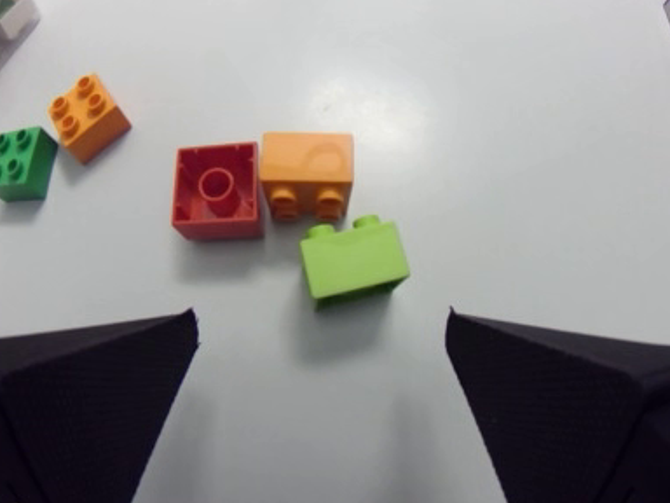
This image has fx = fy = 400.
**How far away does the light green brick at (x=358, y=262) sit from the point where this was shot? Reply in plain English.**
The light green brick at (x=358, y=262) lies at roughly 122 millimetres from the camera.

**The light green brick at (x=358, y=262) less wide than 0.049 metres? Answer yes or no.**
Yes

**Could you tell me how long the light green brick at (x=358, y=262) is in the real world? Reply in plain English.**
At full length, the light green brick at (x=358, y=262) measures close to 33 millimetres.

